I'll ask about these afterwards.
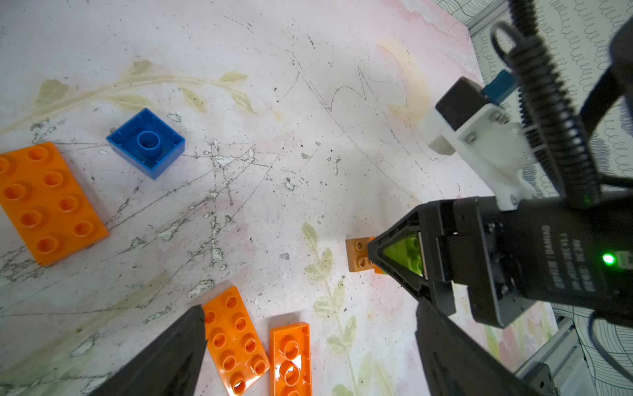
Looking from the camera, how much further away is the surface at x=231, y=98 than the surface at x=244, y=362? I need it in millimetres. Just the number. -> 54
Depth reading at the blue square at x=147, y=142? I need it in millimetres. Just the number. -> 157
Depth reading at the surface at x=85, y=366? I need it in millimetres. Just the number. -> 128
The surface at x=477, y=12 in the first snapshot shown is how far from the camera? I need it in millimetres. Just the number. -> 609
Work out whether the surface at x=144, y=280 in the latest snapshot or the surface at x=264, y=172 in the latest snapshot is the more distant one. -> surface at x=264, y=172 in the latest snapshot
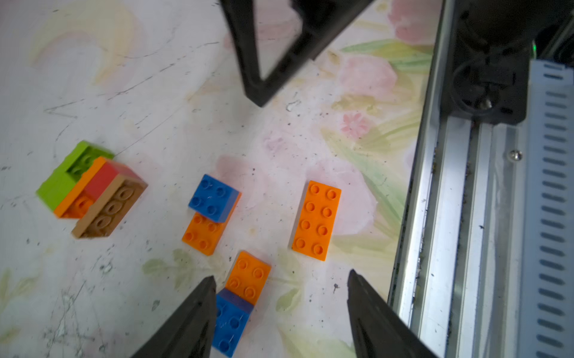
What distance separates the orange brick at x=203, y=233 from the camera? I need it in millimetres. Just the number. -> 195
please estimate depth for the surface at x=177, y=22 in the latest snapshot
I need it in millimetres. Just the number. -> 271
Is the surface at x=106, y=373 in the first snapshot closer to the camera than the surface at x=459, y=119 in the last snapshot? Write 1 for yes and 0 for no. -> 1
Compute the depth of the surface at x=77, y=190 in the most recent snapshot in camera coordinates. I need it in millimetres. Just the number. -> 192
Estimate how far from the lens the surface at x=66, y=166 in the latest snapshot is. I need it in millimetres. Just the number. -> 199
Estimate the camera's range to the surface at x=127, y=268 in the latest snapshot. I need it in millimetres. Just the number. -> 204
